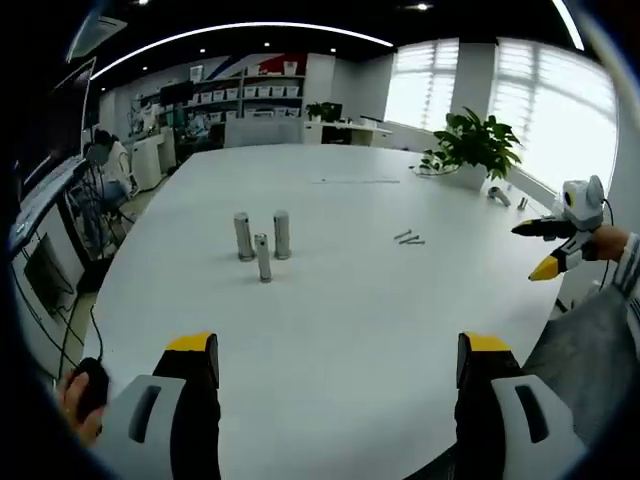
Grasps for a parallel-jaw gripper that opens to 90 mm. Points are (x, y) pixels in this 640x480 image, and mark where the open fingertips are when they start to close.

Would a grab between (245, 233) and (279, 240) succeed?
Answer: No

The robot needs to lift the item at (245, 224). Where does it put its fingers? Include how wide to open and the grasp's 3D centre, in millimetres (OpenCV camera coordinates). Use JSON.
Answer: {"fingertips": [[229, 239], [258, 234]], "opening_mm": 40, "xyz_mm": [-119, -11, 262]}

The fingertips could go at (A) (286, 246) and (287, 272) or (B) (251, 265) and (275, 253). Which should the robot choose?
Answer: B

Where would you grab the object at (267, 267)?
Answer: [[249, 257], [276, 260]]

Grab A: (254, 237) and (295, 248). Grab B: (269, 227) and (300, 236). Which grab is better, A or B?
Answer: B

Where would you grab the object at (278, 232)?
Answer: [[262, 227], [303, 241]]

